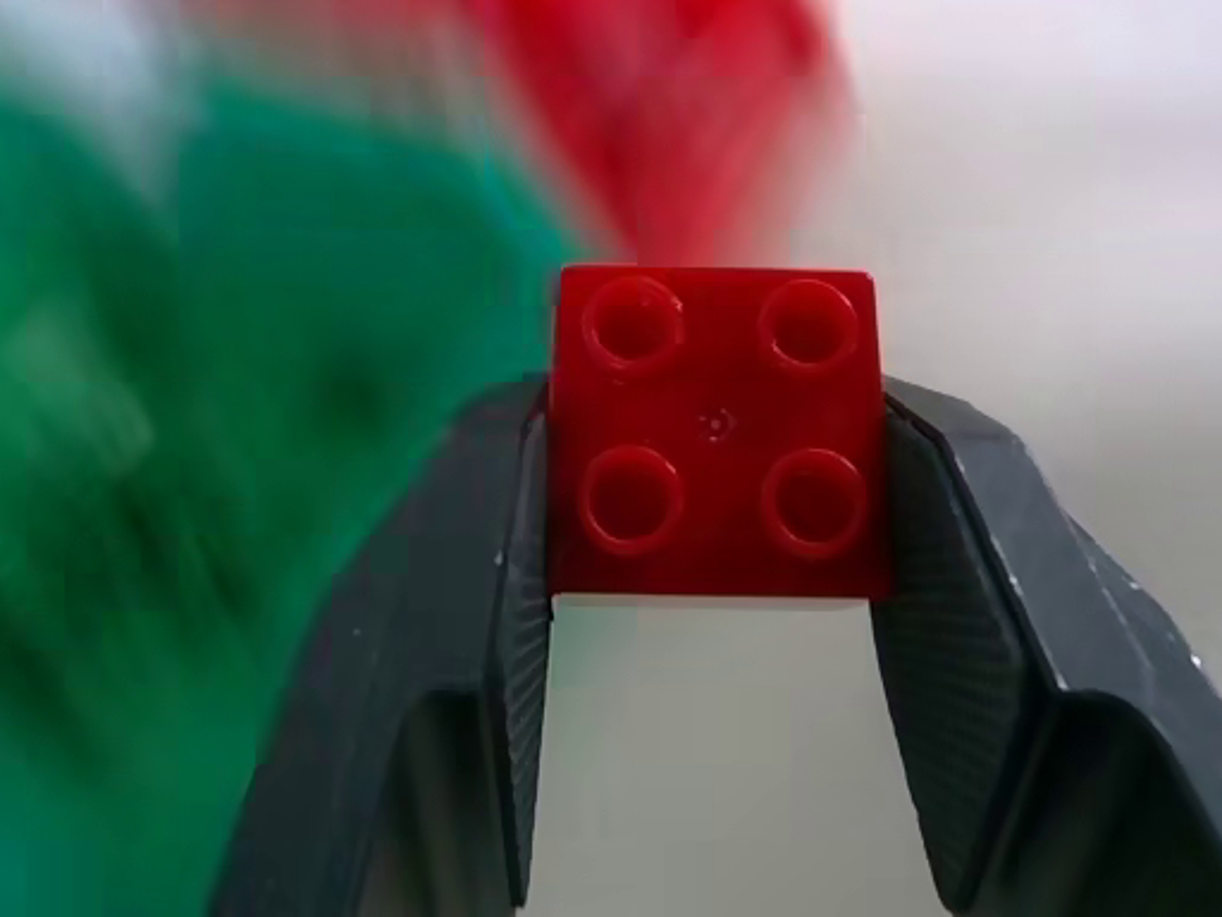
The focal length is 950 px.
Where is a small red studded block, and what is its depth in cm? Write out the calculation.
Position in the image: (714, 409)
Edge pixels: (719, 596), (723, 271)
Span in pixels = √((723 - 719)² + (596 - 271)²) = 325 px
Physical span ≈ 3.2 cm
Depth = focal length · physical span / span in pixels = 950 · 3.2 / 325 = 9.4 cm
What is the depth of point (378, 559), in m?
0.067
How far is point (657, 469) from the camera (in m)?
0.087
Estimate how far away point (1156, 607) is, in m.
0.063
